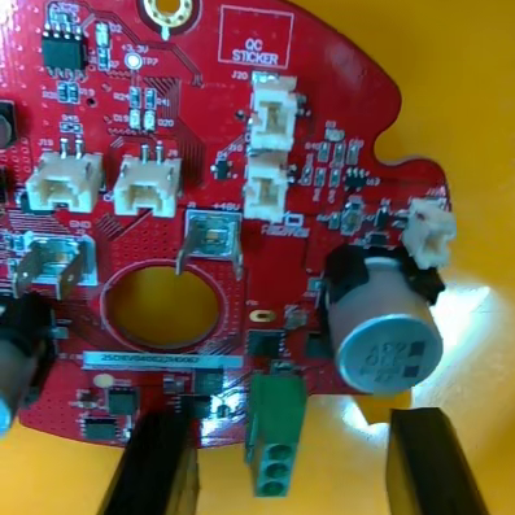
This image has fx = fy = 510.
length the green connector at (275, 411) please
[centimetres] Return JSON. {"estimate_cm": 2.3}
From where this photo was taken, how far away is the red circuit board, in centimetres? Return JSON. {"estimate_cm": 7.0}
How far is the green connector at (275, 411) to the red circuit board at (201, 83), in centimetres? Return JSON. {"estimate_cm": 5.9}
